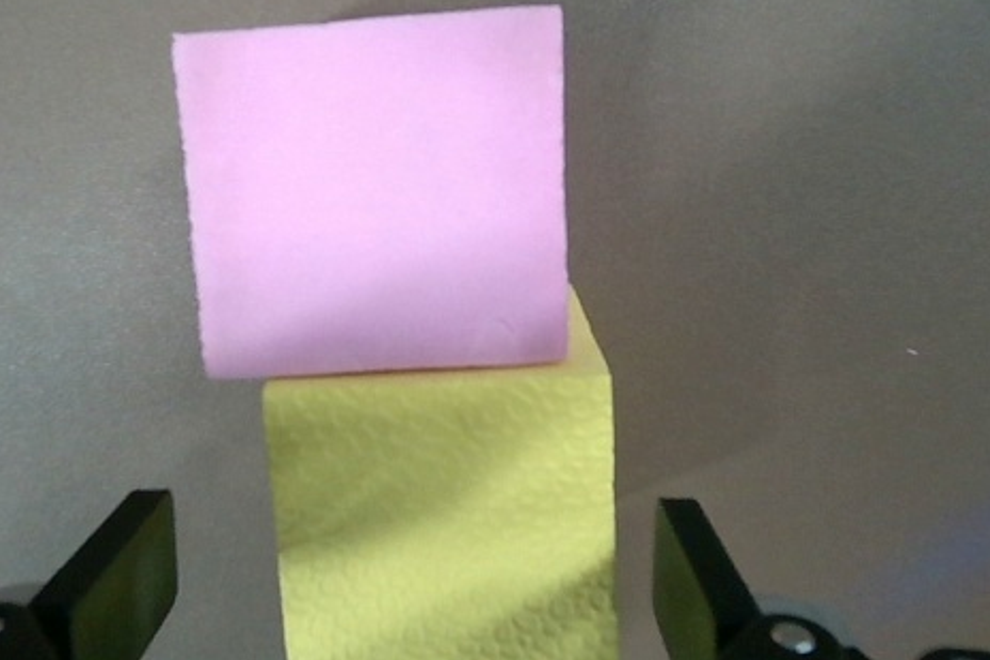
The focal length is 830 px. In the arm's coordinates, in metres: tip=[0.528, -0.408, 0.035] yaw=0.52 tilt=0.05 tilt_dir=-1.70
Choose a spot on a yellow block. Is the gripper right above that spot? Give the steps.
Yellow block: at (444, 526)
Going straight down, the gripper lands at: (415, 540)
Gap right in the picture ≈ 0.008 m
Gap up in the picture ≈ 0.014 m
Picture right, in the arm's axes = (cos(yaw), sin(yaw)) = (cos(0.52), sin(0.52)) = (0.868, 0.497)
Picture up, in the arm's axes = (-sin(yaw), cos(yaw)) = (-0.497, 0.868)
Move = gap right × picture right + gap up × picture up = 0.008 × (0.868, 0.497) + 0.014 × (-0.497, 0.868) = (0.000, 0.016) m
Target = tip + move = (0.528, -0.408) + (0.000, 0.016) = (0.528, -0.392) m
Distance to move = √(0.000² + 0.016²) = 0.016 m
Lined up (within 0.02 m)? 0.016 < 0.02, so yes
